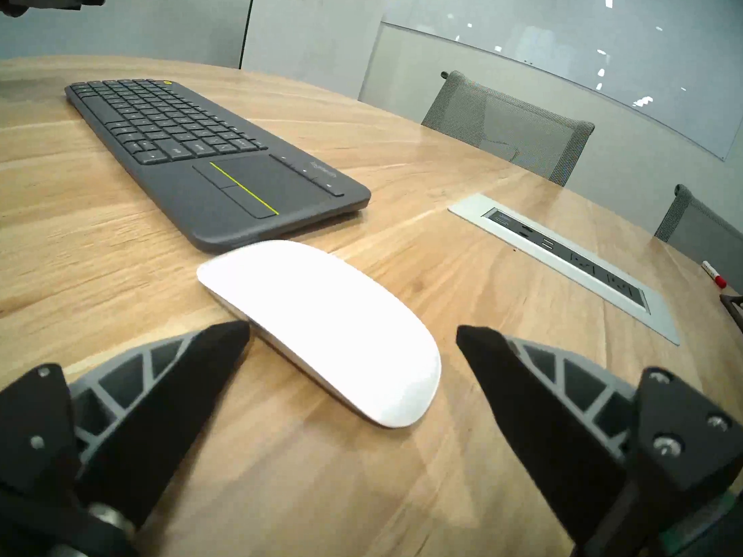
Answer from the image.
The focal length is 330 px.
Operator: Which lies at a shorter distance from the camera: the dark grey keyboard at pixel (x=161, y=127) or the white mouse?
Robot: the white mouse
